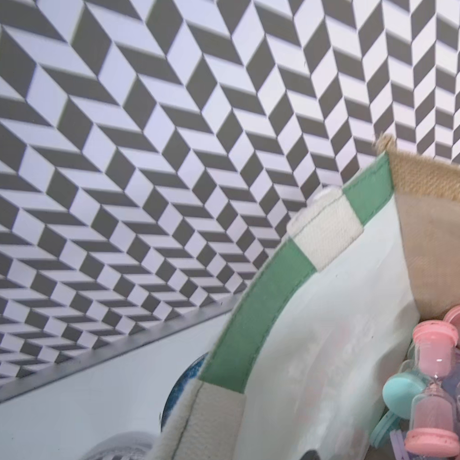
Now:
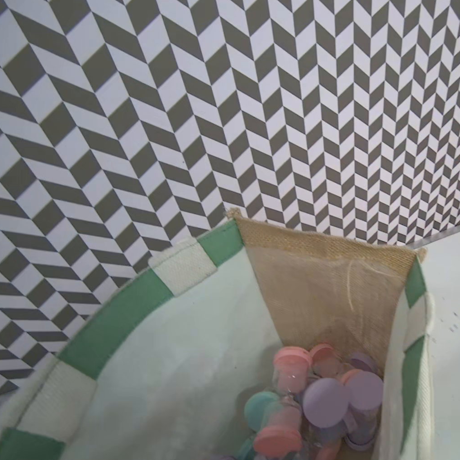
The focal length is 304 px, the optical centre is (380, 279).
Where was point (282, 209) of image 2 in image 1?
[415, 124]
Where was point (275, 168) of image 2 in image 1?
[413, 62]
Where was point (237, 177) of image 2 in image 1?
[366, 80]
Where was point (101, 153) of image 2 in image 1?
[214, 60]
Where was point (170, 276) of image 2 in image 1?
[313, 246]
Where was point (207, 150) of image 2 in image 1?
[332, 40]
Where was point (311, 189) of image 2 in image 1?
[455, 91]
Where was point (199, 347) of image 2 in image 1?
[340, 323]
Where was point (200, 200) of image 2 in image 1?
[323, 117]
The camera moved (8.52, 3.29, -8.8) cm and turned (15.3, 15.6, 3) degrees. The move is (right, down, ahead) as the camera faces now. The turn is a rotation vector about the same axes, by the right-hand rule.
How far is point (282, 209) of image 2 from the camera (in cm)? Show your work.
In image 1: (415, 124)
Lens distortion: small, but non-square pixels can throw off triangulation
Estimated depth ≈ 47.2 cm
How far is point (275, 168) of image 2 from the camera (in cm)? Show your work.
In image 1: (413, 62)
Lens distortion: small, but non-square pixels can throw off triangulation
Estimated depth ≈ 42.8 cm
